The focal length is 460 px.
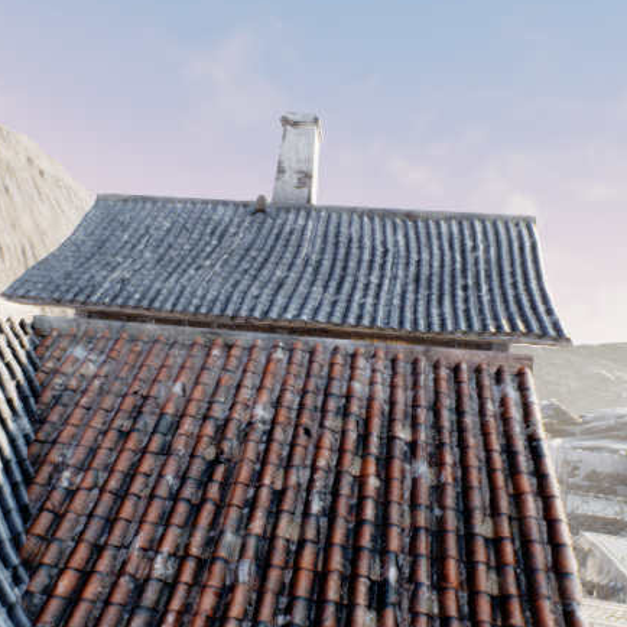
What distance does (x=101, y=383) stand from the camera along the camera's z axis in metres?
4.73

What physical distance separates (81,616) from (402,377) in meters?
3.27

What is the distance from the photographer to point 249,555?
132 inches

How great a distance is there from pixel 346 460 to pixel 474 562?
1.26 m

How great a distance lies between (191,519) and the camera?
3.64m

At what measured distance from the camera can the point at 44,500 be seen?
3822mm

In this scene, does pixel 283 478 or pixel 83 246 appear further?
pixel 83 246

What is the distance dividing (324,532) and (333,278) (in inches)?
240

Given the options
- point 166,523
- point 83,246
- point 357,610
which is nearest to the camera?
point 357,610

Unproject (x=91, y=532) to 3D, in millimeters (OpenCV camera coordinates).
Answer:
(-1738, 1728, 3559)

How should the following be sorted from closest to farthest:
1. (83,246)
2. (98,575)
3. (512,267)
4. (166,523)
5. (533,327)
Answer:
1. (98,575)
2. (166,523)
3. (533,327)
4. (512,267)
5. (83,246)

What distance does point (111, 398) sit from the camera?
15.0 feet

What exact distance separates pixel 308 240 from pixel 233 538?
24.3 feet

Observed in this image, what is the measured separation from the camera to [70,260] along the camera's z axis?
9630 millimetres

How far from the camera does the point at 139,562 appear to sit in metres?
3.38

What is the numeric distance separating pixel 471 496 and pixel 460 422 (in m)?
0.76

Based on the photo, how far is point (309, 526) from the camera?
3497 mm

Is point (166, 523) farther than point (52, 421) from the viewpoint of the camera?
No

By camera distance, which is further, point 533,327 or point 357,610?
point 533,327

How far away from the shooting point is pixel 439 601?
10.2 ft

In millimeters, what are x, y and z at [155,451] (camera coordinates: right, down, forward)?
(-1404, 1241, 4079)

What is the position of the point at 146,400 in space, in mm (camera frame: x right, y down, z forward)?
(-1617, 865, 4499)

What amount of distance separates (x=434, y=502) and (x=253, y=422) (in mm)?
1735
